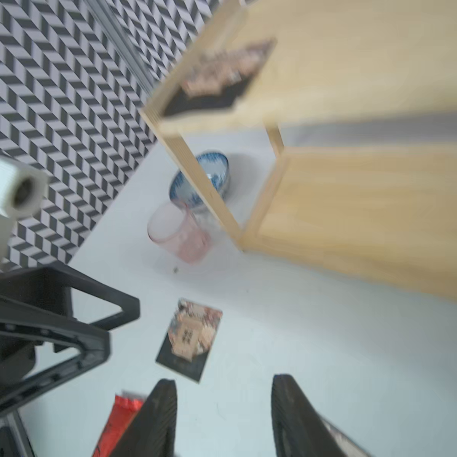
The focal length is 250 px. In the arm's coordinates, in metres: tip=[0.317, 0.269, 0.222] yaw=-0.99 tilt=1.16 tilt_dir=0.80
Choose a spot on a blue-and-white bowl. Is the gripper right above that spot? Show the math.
Blue-and-white bowl: pixel (213, 160)
Where the gripper would land: (303, 421)
Error right in the picture ≈ -0.076 m
Error up in the picture ≈ 0.380 m
Picture right, in the arm's axes = (cos(yaw), sin(yaw)) = (cos(-0.99), sin(-0.99)) = (0.549, -0.836)
Picture up, in the arm's axes = (-sin(yaw), cos(yaw)) = (0.836, 0.549)
Move = error right × picture right + error up × picture up = -0.076 × (0.549, -0.836) + 0.380 × (0.836, 0.549) = (0.276, 0.272) m
Goal = tip + move = (0.317, 0.269) + (0.276, 0.272) = (0.593, 0.541) m
Length of the move = √(0.276² + 0.272²) = 0.388 m
Lined up (within 0.02 m)? 0.388 ≥ 0.02, so no
